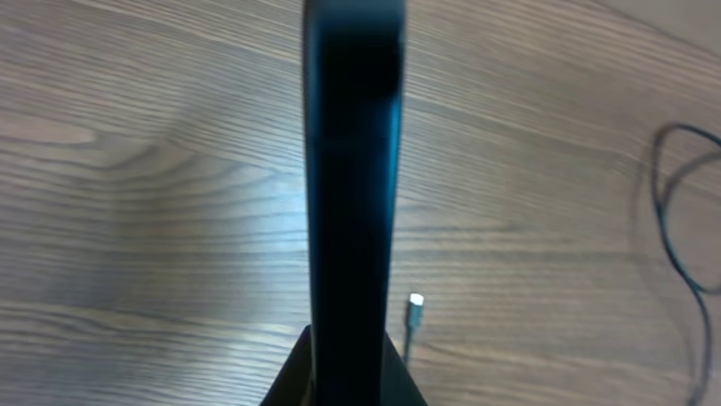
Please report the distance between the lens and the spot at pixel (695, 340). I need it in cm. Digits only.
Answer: 47.0
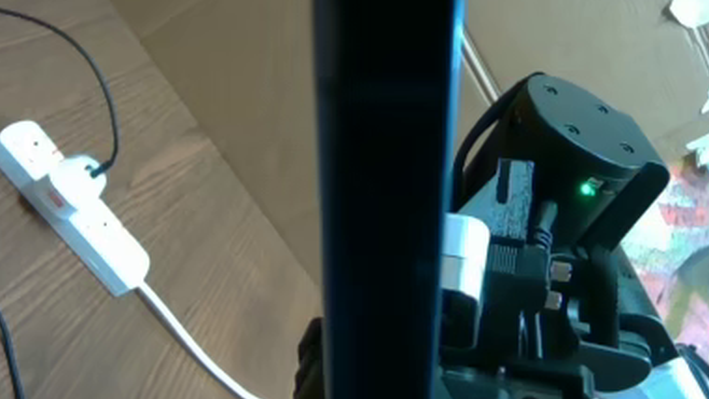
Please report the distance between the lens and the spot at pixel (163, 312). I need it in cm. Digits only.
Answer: 70.8
